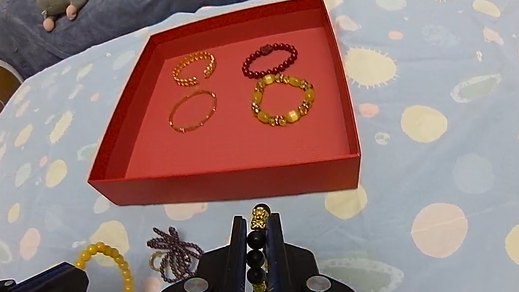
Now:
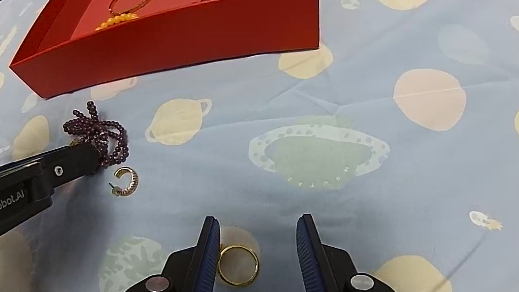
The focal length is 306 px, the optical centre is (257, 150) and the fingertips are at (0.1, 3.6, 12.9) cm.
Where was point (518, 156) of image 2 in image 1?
[504, 270]
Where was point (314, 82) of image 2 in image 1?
[352, 222]
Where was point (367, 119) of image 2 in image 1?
[389, 252]
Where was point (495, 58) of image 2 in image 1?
[499, 182]
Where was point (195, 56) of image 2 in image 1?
[257, 193]
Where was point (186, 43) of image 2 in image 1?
[252, 186]
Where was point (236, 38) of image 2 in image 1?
[292, 185]
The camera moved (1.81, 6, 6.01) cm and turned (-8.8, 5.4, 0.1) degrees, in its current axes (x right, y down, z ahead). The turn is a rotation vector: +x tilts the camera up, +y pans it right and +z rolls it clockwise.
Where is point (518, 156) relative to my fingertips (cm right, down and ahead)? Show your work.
Same point in image 1: (504, 270)
Lens distortion: too large to triangulate
Depth ≈ 13.1 cm
Right of the camera ≈ 15.4 cm
Down from the camera ≈ 0.3 cm
From the fingertips = (right, down, depth) − fingertips = (15.4, 0.3, 13.1) − (0.1, 3.6, 12.9) = (15.3, -3.3, 0.2) cm
Between the fingers? no
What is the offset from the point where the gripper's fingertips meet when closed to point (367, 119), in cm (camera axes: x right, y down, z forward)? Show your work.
Same point in image 1: (389, 252)
Lens distortion: too large to triangulate
Depth ≈ 16.1 cm
Right of the camera ≈ 6.1 cm
Down from the camera ≈ -1.7 cm
From the fingertips = (right, down, depth) − fingertips = (6.1, -1.7, 16.1) − (0.1, 3.6, 12.9) = (6.0, -5.3, 3.2) cm
Between the fingers? no
